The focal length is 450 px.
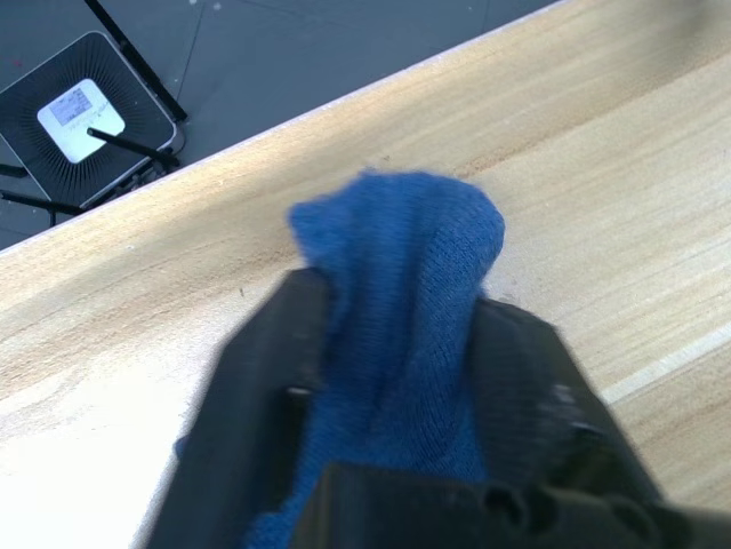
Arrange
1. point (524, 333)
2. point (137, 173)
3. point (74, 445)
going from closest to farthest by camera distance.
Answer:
point (524, 333)
point (74, 445)
point (137, 173)

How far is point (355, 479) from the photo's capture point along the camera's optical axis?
0.05 m

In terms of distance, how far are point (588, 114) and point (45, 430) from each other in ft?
0.69

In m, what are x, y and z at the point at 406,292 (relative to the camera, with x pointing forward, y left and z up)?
(0.097, -0.009, -0.004)

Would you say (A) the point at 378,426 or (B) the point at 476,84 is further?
(B) the point at 476,84

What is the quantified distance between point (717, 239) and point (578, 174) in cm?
5.1

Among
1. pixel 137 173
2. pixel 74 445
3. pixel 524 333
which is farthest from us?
pixel 137 173

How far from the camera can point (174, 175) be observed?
157 mm

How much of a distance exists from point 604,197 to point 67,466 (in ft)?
0.64

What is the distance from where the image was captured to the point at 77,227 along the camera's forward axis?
0.507 ft

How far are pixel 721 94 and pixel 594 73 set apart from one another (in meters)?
0.04

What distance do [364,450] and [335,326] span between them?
0.03 metres

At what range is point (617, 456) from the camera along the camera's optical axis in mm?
64

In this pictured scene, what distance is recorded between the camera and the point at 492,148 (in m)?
0.16

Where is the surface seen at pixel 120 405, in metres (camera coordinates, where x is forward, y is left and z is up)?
(0.140, 0.076, -0.041)

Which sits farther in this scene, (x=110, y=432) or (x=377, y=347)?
(x=110, y=432)

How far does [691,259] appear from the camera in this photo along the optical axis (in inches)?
5.93

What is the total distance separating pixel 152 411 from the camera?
13.9 centimetres

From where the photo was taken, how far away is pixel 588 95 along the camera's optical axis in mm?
160

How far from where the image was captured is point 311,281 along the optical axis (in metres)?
0.08

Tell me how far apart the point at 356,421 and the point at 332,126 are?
0.339ft

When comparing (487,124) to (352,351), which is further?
(487,124)

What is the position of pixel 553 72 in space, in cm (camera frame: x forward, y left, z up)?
(16.1, -6.9, 7.2)
